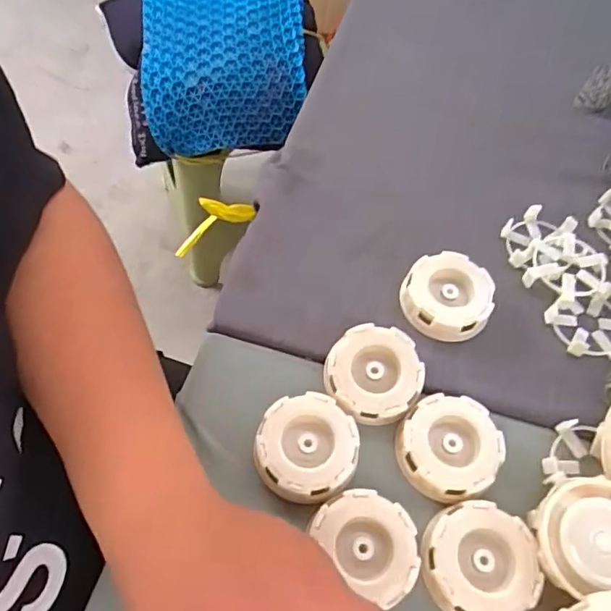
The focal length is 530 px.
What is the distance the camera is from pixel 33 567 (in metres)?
0.288

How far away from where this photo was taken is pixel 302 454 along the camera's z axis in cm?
32.0

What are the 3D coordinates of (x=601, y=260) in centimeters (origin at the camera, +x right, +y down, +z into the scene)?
(21.1, -3.2, 37.8)

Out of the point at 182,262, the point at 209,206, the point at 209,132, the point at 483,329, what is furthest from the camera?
the point at 182,262

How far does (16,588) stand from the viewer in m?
0.276

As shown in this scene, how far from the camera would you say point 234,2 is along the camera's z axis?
31.76 inches

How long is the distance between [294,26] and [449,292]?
0.609 m

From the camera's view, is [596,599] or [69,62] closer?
[596,599]

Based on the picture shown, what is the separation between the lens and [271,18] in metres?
0.806

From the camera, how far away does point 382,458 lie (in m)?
0.334

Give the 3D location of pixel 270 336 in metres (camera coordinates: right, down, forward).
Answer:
(-0.024, 0.022, 0.364)

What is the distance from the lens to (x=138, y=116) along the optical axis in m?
0.805

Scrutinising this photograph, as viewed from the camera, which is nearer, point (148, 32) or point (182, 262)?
point (148, 32)

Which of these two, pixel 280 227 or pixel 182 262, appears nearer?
pixel 280 227

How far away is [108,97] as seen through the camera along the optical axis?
1.301 metres

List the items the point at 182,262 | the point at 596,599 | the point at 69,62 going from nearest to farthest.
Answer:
1. the point at 596,599
2. the point at 182,262
3. the point at 69,62

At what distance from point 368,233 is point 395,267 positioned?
0.040 m

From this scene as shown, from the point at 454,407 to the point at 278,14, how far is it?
71.2cm

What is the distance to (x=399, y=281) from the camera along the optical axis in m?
0.384

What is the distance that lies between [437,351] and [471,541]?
12.1 cm

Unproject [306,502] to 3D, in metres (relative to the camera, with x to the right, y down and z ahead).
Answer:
(0.001, 0.116, 0.313)

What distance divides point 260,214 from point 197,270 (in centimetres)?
76.6

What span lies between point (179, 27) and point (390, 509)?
0.761 metres
